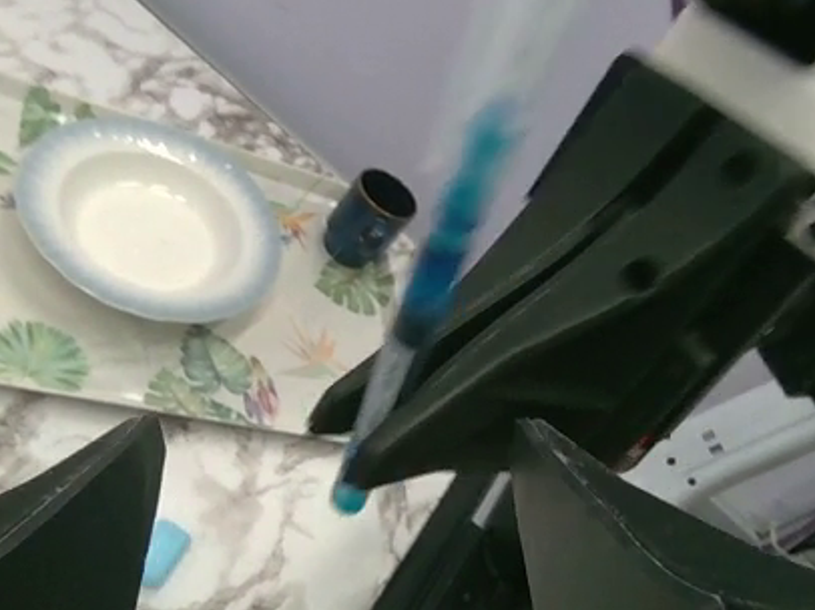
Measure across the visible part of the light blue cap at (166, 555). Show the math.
Real size: about 3.9 cm
Edges: (158, 587), (174, 525)
Size in pixels = sqrt((174 - 158)^2 + (587 - 525)^2) = 64 px
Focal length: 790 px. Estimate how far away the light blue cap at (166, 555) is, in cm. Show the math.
Distance = focal length * real size / size in pixels = 790 * 3.9 / 64 = 48.1 cm
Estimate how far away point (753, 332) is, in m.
0.207
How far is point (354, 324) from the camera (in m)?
0.718
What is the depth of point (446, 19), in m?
0.764
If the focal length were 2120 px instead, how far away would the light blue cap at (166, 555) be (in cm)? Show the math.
Distance = focal length * real size / size in pixels = 2120 * 3.9 / 64 = 129.2 cm
